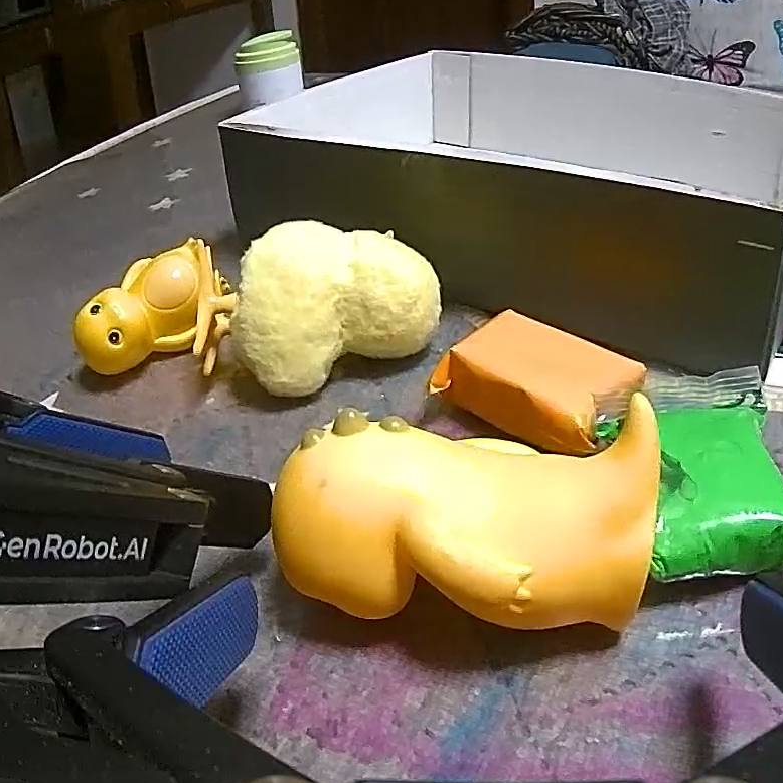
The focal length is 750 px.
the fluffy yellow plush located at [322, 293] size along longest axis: 7.5 cm
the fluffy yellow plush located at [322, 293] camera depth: 25.9 cm
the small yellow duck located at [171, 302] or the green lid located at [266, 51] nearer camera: the small yellow duck
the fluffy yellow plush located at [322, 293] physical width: 5.3 cm
